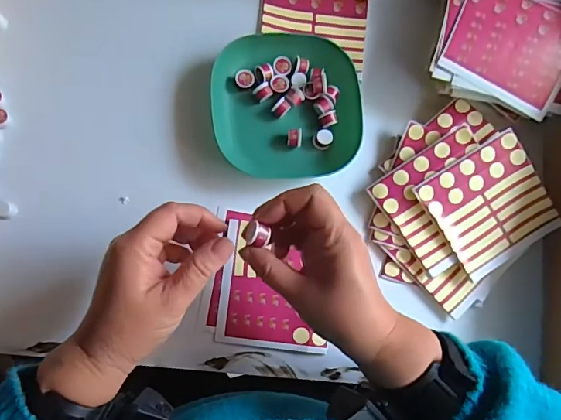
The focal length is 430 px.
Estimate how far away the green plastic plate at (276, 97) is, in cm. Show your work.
Edges: (209, 104), (361, 104)
Real size ≈ 14.2 cm
Apparent size = 361 − 209 = 152 px
Depth = focal length × real size / apparent size = 430 × 14.2 / 152 = 40.2 cm
